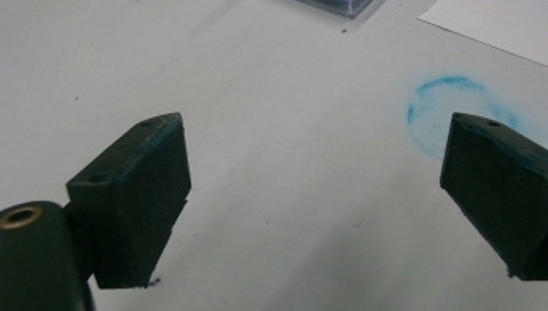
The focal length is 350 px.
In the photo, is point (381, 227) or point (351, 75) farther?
point (351, 75)

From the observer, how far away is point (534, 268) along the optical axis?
71mm

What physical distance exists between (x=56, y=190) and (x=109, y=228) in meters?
0.136

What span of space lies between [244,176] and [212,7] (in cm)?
13.8

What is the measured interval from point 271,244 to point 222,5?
173mm

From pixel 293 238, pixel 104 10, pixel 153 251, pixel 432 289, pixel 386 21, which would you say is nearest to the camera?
pixel 153 251

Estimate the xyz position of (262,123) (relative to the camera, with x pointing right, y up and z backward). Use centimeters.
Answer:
(-0.6, 1.6, -17.6)

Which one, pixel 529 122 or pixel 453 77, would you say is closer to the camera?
pixel 529 122

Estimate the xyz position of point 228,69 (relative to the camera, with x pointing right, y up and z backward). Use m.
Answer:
(-0.026, 0.050, -0.203)

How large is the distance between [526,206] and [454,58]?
0.397ft

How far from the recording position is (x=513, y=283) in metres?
0.113

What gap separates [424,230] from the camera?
0.129 m

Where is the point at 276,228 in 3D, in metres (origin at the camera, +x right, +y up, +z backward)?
(0.001, -0.031, -0.144)

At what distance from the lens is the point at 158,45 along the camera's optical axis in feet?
0.758

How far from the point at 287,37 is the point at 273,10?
0.030 meters

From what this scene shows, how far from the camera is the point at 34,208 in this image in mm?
72

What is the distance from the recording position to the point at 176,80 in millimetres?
209

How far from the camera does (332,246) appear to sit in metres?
0.135

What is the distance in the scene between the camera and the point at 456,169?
0.096 meters

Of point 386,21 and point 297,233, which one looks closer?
point 297,233

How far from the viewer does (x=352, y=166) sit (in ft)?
0.495

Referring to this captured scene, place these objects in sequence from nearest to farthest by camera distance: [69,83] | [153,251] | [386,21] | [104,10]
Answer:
[153,251] → [386,21] → [69,83] → [104,10]

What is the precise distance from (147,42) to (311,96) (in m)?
0.126
